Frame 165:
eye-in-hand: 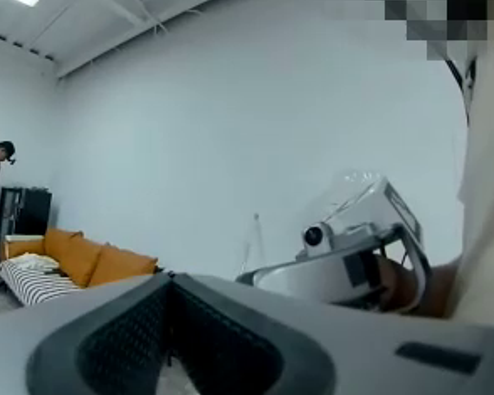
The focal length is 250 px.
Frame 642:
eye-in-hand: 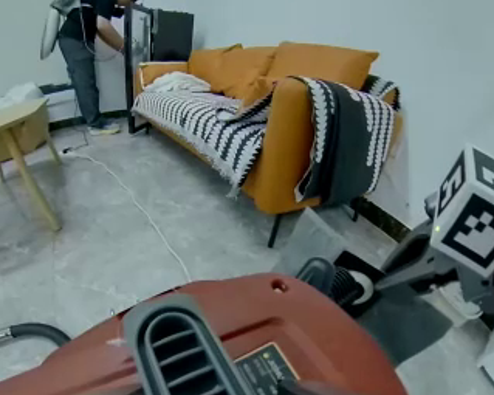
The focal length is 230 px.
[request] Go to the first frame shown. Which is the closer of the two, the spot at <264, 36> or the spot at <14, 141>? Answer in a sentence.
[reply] The spot at <264, 36> is closer.
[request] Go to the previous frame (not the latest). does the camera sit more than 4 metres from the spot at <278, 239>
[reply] Nope.
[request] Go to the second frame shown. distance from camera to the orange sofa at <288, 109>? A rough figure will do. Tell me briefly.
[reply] Approximately 0.6 metres.
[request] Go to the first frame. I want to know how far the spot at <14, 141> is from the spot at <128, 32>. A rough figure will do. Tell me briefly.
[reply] approx 2.1 metres
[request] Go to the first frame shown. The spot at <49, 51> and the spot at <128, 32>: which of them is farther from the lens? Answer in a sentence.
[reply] My answer is the spot at <49, 51>.
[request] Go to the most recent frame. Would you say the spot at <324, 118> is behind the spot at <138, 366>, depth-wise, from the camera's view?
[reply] Yep.
